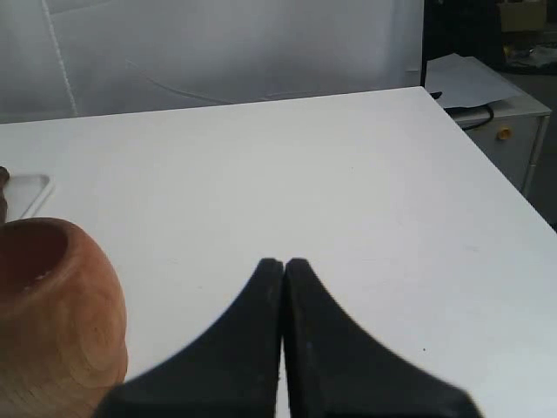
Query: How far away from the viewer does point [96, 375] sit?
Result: 252 mm
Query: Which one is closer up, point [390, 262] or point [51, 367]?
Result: point [51, 367]
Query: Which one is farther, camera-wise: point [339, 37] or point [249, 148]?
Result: point [339, 37]
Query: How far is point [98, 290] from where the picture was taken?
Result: 248 mm
